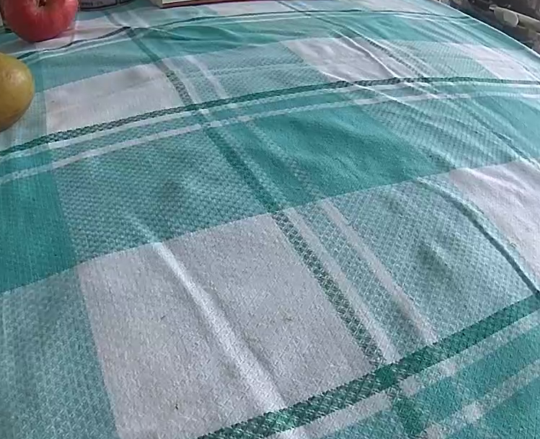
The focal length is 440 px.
Prompt: How far does the camera sit from pixel [231, 373]?
Response: Estimated at 0.123 m.

Prompt: How far does the camera sit from pixel [409, 339]?
Response: Estimated at 0.137 m.

Prompt: How far does the camera sit from pixel [397, 153]?
Response: Estimated at 0.222 m.

